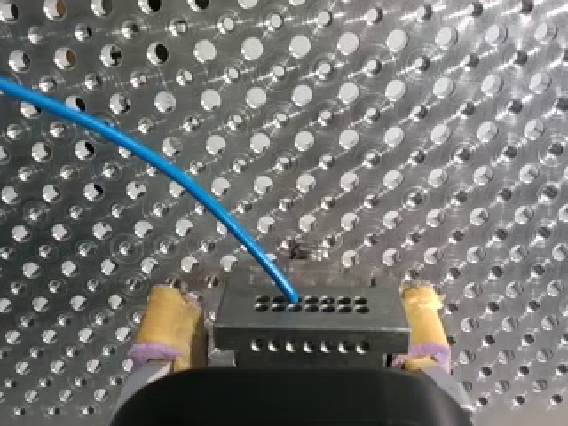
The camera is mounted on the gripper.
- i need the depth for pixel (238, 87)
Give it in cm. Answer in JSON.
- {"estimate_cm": 23.5}
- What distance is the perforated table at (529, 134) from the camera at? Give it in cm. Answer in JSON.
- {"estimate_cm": 24.0}
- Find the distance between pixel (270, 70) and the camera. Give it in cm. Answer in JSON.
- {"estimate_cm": 23.2}
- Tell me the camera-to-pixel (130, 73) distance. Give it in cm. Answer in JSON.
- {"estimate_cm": 23.5}
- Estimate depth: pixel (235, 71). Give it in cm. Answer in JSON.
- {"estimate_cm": 23.4}
